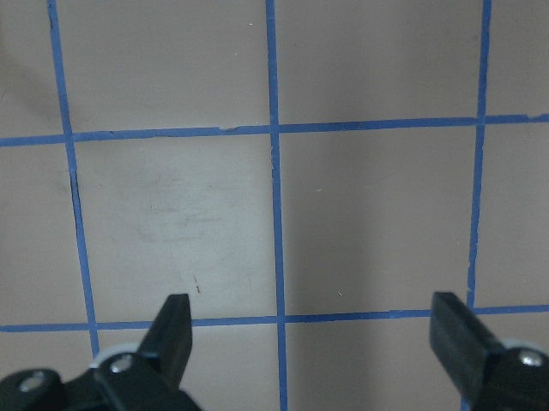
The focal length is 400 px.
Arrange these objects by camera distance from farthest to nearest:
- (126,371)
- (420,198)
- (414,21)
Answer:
(420,198) → (414,21) → (126,371)

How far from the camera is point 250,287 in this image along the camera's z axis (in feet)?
1.65

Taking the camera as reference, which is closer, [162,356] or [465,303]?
[162,356]

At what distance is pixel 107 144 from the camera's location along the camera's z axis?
0.47 m

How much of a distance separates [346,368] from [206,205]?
0.28 metres

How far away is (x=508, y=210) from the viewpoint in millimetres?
485

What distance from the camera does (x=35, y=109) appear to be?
45.9 centimetres

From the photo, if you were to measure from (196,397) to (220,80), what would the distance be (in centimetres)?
40.8

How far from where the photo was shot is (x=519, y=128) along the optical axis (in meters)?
0.47

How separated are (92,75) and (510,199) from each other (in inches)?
20.10

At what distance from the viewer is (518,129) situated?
46.7 cm

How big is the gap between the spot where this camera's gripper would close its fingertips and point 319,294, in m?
0.35

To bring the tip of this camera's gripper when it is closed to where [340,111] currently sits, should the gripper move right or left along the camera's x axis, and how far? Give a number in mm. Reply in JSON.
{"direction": "right", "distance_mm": 57}

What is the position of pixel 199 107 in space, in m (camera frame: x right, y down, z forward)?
(-0.094, -0.111, 0.460)

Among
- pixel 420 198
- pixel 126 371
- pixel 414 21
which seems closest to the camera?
pixel 126 371

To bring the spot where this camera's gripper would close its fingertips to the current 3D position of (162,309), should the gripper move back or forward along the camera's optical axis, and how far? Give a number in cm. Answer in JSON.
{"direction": "back", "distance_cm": 2.8}

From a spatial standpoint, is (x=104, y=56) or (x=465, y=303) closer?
(x=104, y=56)

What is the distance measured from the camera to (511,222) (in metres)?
0.49

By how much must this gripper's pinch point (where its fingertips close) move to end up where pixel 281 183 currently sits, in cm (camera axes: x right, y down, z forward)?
(-1.1, -6.3, 31.9)

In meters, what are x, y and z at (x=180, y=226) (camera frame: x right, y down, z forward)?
(-0.123, 0.027, 0.487)

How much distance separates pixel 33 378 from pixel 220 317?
43.0 cm

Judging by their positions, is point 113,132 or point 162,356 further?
point 113,132

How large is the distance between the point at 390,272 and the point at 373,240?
0.05 metres

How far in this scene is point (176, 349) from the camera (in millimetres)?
125

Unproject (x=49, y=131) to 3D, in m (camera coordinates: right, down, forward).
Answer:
(-0.269, -0.085, 0.464)

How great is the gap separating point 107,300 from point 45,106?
244 millimetres

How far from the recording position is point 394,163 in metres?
0.47
